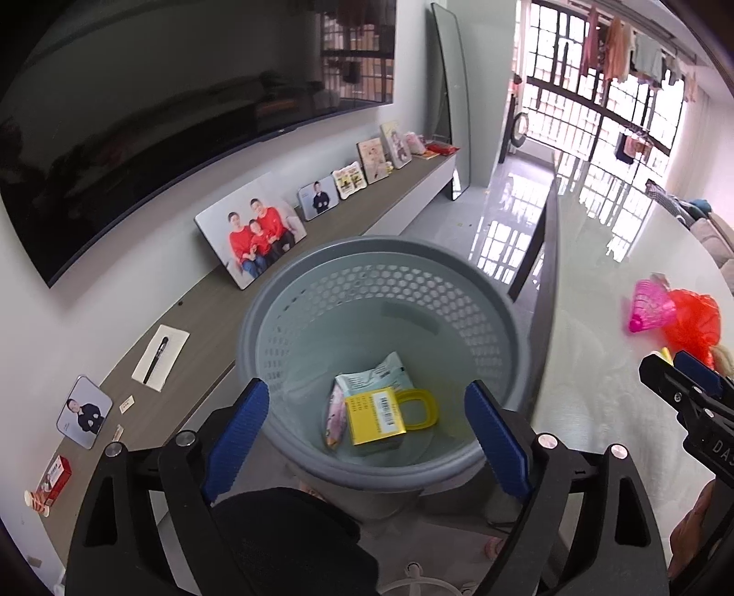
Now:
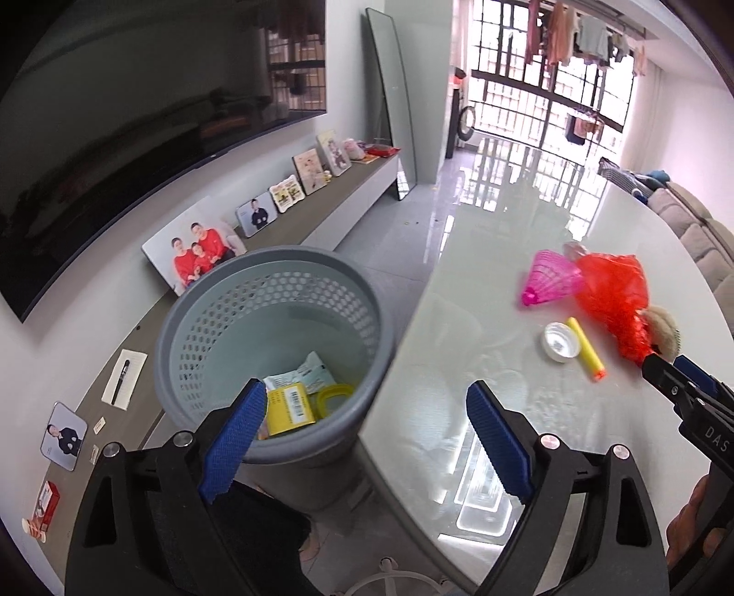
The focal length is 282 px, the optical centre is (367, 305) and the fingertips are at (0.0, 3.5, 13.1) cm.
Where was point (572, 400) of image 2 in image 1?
[663, 422]
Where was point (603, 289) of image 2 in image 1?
[687, 323]
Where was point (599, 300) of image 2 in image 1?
[683, 333]
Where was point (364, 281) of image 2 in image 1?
[489, 285]
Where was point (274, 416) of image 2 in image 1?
[359, 424]
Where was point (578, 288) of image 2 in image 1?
[670, 320]
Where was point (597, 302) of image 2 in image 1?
[682, 335]
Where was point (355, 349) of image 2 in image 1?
[451, 356]
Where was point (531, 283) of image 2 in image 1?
[637, 311]
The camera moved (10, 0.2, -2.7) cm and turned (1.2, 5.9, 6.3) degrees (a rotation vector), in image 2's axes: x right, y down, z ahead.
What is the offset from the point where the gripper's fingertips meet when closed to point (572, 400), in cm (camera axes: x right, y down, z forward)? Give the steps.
Match in image 1: (663, 422)
Lens distortion: too large to triangulate
Depth ≈ 18.5 cm
Right of the camera ≈ 17.6 cm
Down from the camera ≈ 8.1 cm
Offset = (right, down, depth) − fingertips = (17.6, 8.1, 18.5) − (0.0, 3.5, 13.1) = (17.6, 4.6, 5.4) cm
Between the fingers? no
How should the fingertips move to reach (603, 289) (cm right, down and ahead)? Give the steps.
Match in image 1: (687, 323)
Lens distortion: too large to triangulate
Depth ≈ 21.5 cm
Right of the camera ≈ 24.4 cm
Down from the camera ≈ -1.7 cm
Offset = (right, down, depth) − fingertips = (24.4, -1.7, 21.5) − (0.0, 3.5, 13.1) = (24.4, -5.2, 8.4) cm
Between the fingers? no
